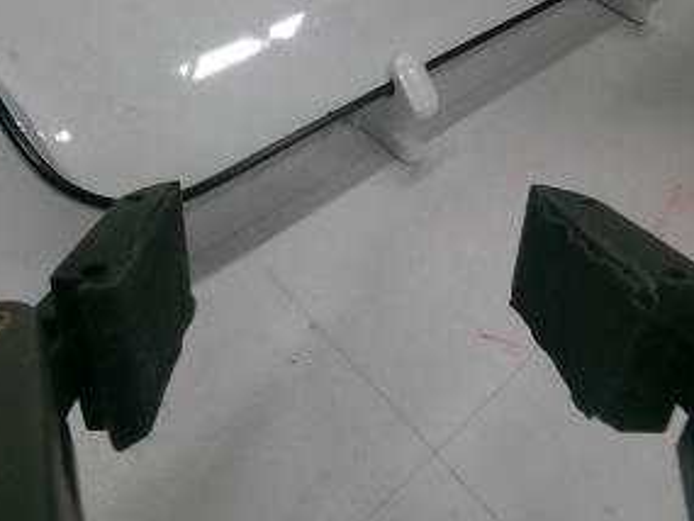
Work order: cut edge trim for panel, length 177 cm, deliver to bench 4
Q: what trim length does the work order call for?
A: 177 cm
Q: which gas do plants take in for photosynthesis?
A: carbon dioxide
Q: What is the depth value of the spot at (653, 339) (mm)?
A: 79 mm
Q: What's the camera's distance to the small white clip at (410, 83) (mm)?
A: 179 mm
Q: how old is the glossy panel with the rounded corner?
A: can't tell from a photo
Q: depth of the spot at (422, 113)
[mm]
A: 181 mm
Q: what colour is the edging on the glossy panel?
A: black
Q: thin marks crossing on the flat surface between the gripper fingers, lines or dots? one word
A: lines
